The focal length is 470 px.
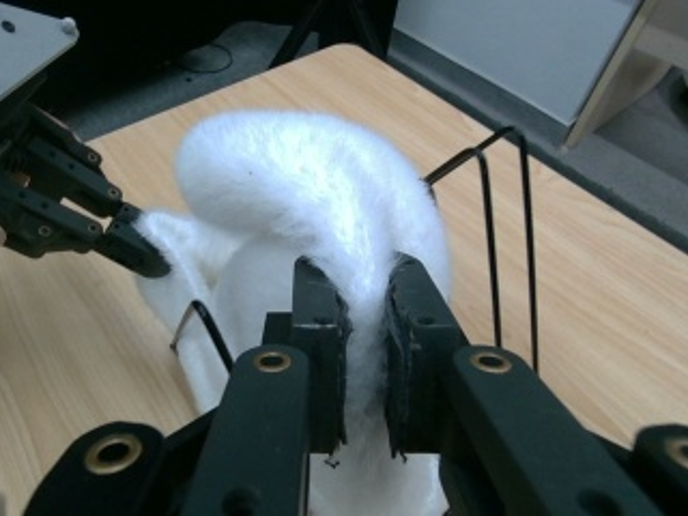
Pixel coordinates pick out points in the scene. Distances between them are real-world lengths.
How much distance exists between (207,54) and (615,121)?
1381 millimetres

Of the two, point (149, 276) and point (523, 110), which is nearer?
point (149, 276)

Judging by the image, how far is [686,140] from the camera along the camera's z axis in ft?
4.862

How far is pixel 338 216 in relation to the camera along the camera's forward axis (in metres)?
0.112

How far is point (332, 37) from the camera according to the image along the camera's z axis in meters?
1.452

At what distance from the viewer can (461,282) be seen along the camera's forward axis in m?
0.372

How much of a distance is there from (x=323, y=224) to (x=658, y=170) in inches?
62.38

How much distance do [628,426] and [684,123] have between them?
1609mm

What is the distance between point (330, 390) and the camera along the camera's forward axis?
0.081 m

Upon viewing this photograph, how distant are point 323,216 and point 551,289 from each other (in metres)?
0.315

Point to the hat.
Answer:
(312, 183)

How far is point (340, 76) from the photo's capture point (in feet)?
1.771

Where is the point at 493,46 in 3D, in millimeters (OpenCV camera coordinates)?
(444, -633, 1419)

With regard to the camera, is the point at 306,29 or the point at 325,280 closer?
the point at 325,280

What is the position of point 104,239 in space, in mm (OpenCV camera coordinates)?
(-121, -9, 228)

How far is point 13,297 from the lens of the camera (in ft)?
1.090

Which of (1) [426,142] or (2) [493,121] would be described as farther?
(2) [493,121]

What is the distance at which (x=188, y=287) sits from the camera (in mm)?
242
